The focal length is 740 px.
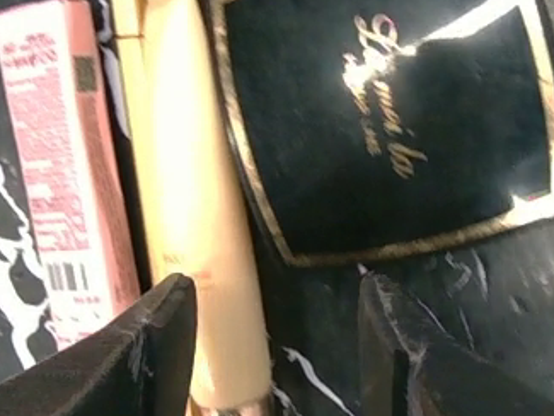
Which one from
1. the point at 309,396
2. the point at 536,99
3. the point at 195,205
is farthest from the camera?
the point at 309,396

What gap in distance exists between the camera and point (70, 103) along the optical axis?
6.39 inches

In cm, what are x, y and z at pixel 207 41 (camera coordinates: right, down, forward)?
(-1.4, -3.5, 15.5)

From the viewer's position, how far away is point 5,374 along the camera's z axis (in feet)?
0.66

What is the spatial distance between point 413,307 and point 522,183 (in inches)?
1.55

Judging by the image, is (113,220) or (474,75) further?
(113,220)

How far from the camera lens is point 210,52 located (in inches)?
6.10

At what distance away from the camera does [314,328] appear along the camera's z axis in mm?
176

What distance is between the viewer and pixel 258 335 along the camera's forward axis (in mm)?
165

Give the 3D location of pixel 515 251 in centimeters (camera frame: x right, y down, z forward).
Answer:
(5.3, 1.0, 16.2)

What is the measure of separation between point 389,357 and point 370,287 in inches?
1.42

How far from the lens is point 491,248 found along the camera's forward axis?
16.3 cm

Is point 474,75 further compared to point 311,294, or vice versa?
point 311,294

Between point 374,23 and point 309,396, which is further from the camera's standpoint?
point 309,396

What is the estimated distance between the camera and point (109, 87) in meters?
0.18

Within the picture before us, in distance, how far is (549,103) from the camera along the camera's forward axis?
0.14 metres

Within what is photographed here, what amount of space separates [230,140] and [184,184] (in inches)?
0.53

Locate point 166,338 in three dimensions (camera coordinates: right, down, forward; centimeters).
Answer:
(-1.7, 2.0, 11.6)

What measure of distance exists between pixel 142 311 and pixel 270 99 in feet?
0.18

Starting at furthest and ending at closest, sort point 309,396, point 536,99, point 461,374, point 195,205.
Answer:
1. point 309,396
2. point 195,205
3. point 536,99
4. point 461,374

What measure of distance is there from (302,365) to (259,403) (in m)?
0.02

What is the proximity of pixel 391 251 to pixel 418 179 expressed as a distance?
17 mm

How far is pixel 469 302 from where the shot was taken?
0.545 feet
